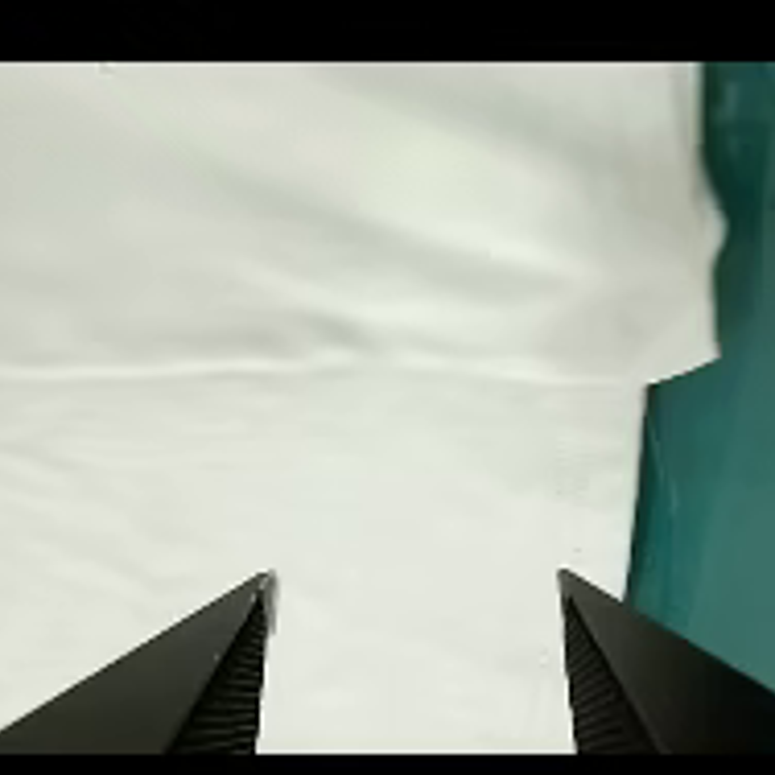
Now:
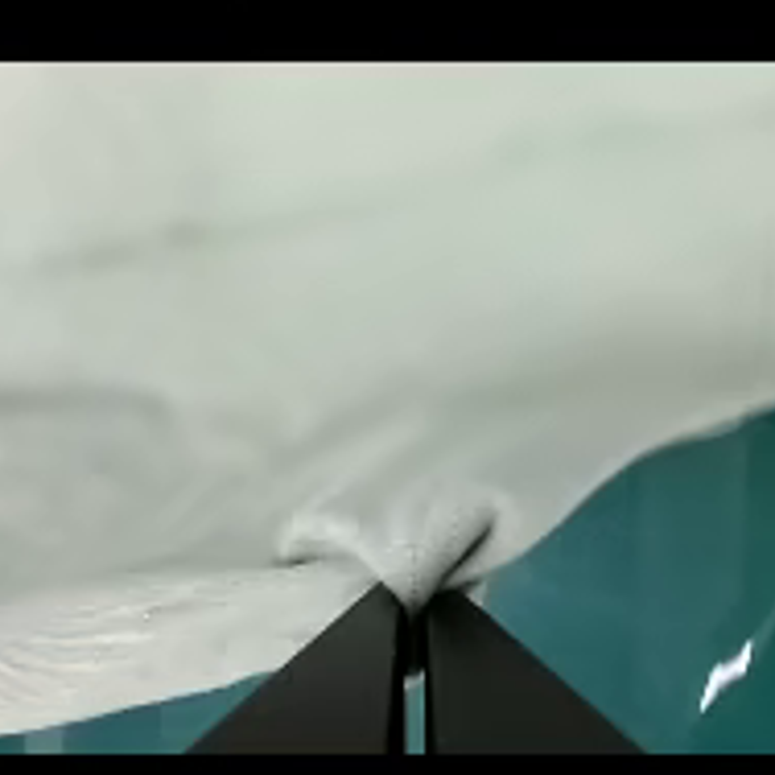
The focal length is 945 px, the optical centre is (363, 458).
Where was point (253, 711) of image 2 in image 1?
on the gripper
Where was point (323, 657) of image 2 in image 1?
on the gripper
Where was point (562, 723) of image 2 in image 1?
on the gripper
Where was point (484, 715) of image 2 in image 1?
on the gripper
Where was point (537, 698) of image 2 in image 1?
on the gripper
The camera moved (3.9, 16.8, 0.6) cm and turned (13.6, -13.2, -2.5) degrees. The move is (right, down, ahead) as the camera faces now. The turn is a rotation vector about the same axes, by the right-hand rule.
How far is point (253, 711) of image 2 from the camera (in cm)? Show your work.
Match in image 1: it moves with the camera, so can't triangulate
Depth by eye ≈ 11.2 cm
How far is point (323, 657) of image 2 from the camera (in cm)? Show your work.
Match in image 1: it moves with the camera, so can't triangulate
Depth by eye ≈ 12.8 cm
